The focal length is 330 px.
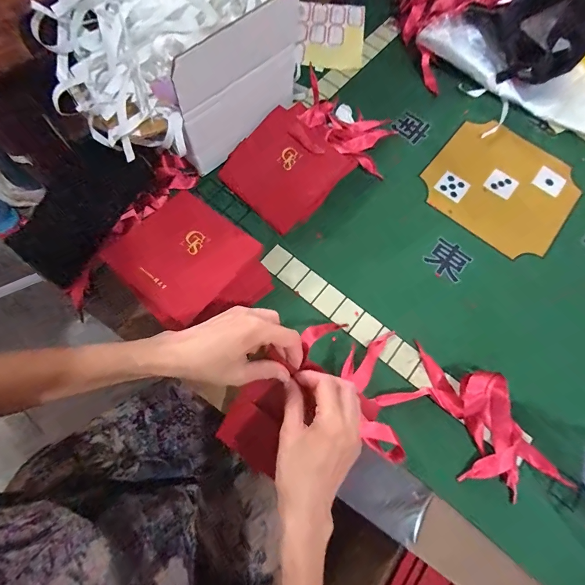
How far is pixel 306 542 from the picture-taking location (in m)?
0.272

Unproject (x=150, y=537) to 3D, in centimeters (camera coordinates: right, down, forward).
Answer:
(-17.1, 29.3, 39.6)

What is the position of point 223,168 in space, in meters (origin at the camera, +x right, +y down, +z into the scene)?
(-0.103, -0.185, 0.494)

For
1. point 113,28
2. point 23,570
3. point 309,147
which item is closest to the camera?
point 23,570

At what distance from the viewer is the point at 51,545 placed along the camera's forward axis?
0.888 ft

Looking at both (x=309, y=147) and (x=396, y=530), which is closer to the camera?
(x=396, y=530)

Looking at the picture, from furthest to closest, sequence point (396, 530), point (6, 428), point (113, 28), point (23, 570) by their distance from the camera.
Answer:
point (6, 428) → point (396, 530) → point (113, 28) → point (23, 570)

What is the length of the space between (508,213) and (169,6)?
0.521m

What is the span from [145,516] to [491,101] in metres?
0.815

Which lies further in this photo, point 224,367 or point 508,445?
point 508,445

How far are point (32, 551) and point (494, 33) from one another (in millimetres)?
903

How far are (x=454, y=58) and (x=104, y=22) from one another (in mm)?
535

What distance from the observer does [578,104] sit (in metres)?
0.562

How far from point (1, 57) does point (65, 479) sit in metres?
0.479

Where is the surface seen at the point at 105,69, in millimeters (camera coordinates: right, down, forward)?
(-199, -237, 352)

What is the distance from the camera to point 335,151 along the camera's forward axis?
474 mm

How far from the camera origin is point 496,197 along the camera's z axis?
521 millimetres

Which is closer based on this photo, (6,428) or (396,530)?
(396,530)

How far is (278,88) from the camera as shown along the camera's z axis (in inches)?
18.46

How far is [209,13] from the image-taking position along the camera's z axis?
34.1 centimetres

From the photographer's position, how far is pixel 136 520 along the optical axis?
403 millimetres

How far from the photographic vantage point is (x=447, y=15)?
1.846 ft

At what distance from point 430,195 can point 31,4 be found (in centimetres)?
52.5
